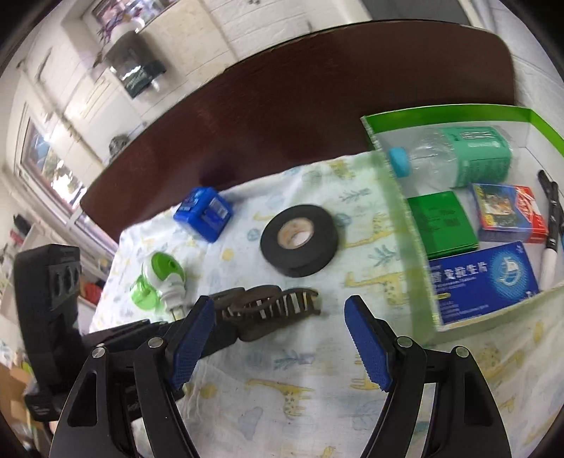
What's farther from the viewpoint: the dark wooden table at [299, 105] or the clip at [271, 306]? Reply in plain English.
The dark wooden table is more distant.
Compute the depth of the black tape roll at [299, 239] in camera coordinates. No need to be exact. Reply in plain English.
About 196 mm.
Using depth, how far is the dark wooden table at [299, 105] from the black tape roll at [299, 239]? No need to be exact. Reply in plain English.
Roughly 140 mm.
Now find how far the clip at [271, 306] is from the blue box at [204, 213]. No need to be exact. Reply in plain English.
They're about 156 mm apart.
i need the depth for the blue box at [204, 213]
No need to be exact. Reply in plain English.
That's 253 mm.
